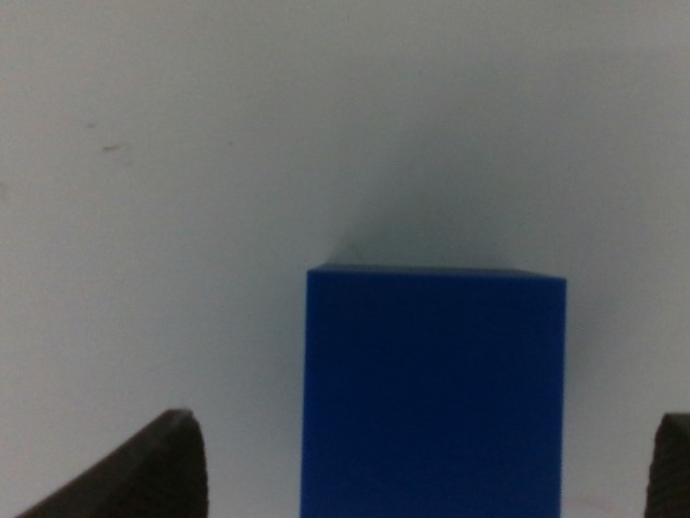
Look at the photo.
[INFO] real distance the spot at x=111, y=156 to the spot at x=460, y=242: 9.1 cm
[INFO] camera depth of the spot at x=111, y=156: 19.0 cm
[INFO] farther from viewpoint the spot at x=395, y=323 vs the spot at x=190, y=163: the spot at x=190, y=163
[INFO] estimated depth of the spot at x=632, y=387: 18.4 cm
